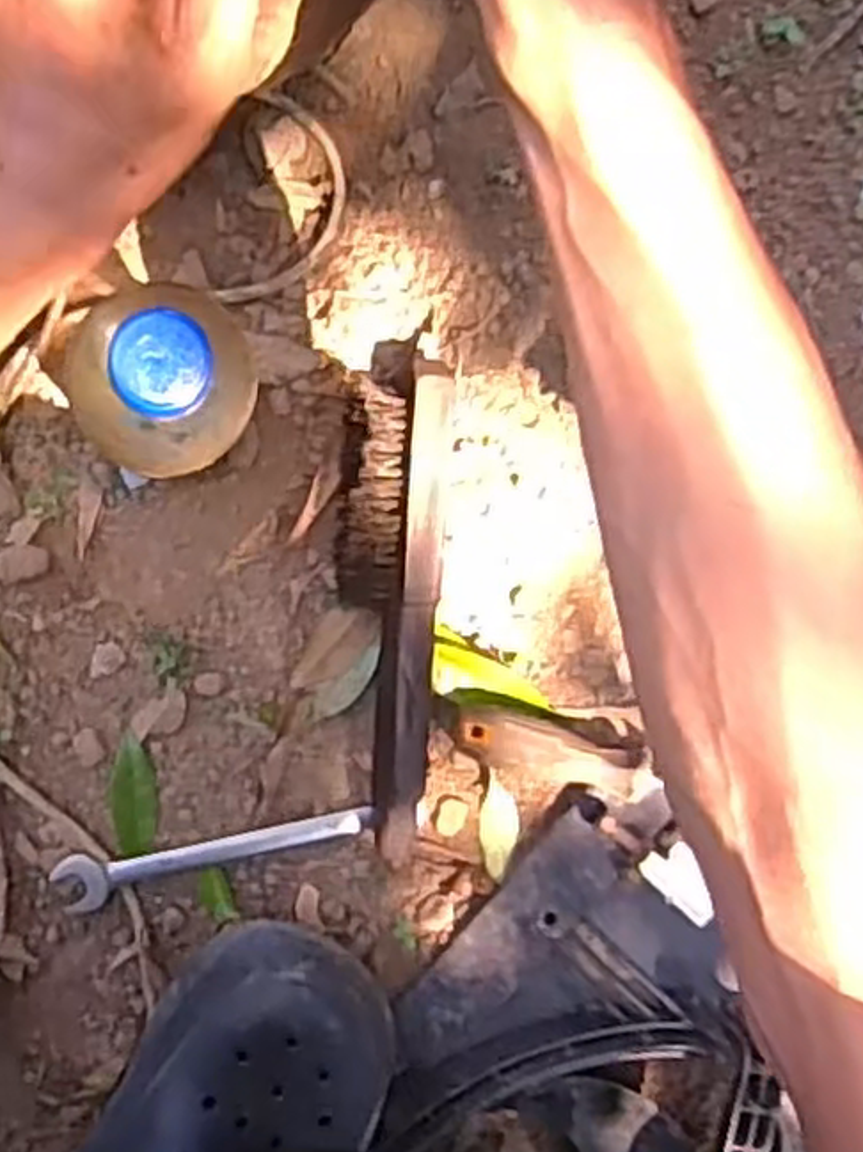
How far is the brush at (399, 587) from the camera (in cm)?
58.4
